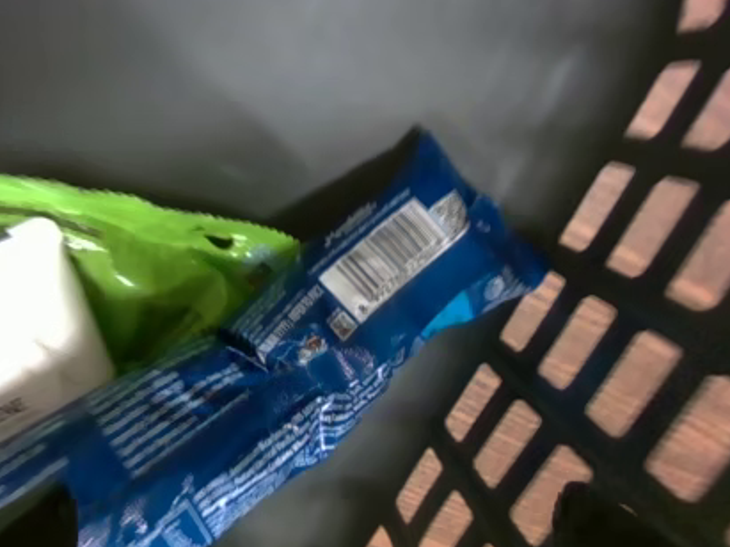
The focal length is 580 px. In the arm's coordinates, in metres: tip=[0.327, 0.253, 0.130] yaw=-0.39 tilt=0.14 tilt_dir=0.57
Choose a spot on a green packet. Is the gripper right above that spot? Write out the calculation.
Green packet: at (173, 265)
Going straight down, the gripper lands at: (285, 357)
Offset right in the picture ≈ -0.031 m
Offset up in the picture ≈ 0.020 m
Picture right, in the arm's axes = (cos(yaw), sin(yaw)) = (cos(-0.39), sin(-0.39)) = (0.925, -0.380)
Picture up, in the arm's axes = (-sin(yaw), cos(yaw)) = (0.380, 0.925)
Move = offset right × picture right + offset up × picture up = -0.031 × (0.925, -0.380) + 0.020 × (0.380, 0.925) = (-0.021, 0.030) m
Target = tip + move = (0.327, 0.253) + (-0.021, 0.030) = (0.306, 0.283) m
Distance to move = √((-0.021)² + 0.030²) = 0.037 m
Lined up (within 0.02 m)? 0.037 ≥ 0.02, so no
